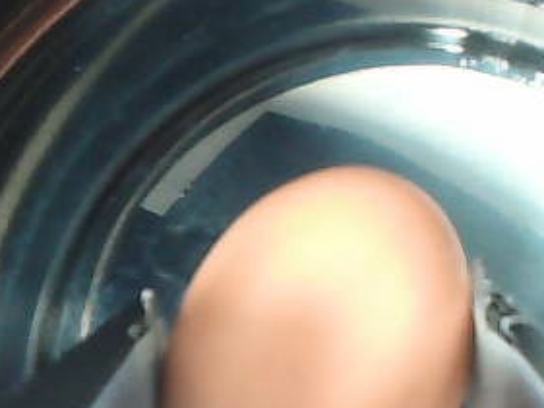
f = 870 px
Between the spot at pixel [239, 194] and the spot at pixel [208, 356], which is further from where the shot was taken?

It would be the spot at pixel [239, 194].

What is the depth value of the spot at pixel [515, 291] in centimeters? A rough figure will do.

18cm, roughly.

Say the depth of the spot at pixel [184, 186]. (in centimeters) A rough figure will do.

It's roughly 17cm from the lens.

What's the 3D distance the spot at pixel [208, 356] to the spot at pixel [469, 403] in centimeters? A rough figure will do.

Best guess: 4cm.

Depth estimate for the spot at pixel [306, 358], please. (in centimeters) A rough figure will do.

Its depth is about 12cm.

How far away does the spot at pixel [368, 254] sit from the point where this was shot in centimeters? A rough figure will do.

The spot at pixel [368, 254] sits about 12cm away.

